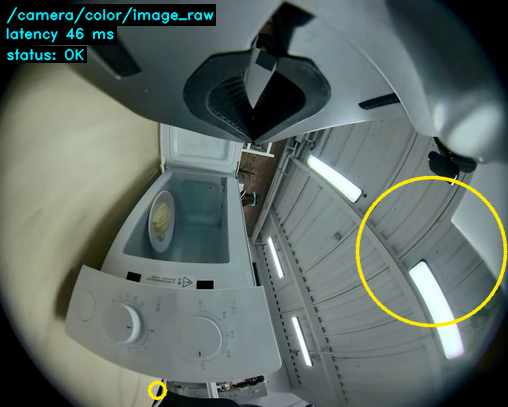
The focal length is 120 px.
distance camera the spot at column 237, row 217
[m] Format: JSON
{"estimate_m": 0.250}
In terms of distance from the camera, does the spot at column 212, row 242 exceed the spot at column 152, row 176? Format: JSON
{"estimate": true}
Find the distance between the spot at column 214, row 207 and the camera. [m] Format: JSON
{"estimate_m": 0.466}
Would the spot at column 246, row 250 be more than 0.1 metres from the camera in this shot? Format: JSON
{"estimate": true}
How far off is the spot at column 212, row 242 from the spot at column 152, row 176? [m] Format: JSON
{"estimate_m": 0.324}
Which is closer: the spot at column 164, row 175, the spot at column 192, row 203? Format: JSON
{"estimate": "spot at column 164, row 175"}
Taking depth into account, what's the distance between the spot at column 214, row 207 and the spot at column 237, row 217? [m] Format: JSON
{"estimate_m": 0.250}
